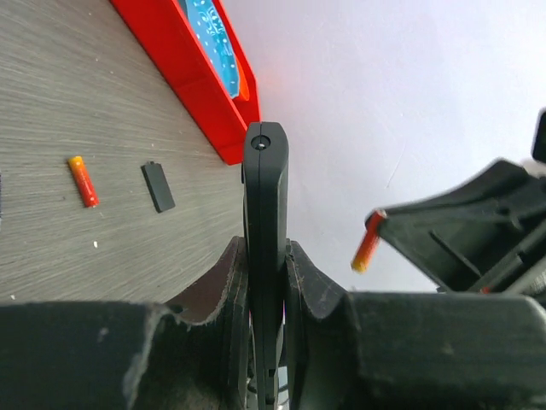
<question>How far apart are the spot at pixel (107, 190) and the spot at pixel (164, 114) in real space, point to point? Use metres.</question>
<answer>0.193 m.</answer>
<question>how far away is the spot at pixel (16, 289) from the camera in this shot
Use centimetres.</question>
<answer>20.5 cm.</answer>
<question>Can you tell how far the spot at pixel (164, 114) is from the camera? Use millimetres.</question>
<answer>465 mm.</answer>
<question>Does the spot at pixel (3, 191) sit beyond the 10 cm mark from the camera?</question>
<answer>Yes.</answer>
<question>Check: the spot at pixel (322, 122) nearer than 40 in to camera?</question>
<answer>Yes.</answer>
